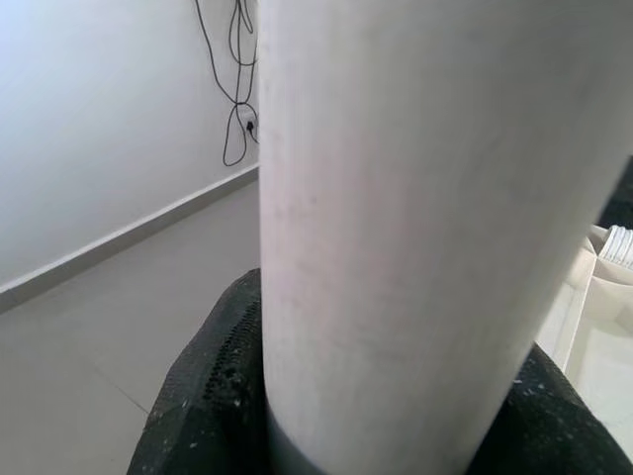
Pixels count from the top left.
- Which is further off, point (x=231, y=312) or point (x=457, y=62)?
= point (x=231, y=312)
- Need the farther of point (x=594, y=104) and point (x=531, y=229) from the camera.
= point (x=531, y=229)
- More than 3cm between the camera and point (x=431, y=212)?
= Yes
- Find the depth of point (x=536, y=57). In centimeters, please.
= 4.4
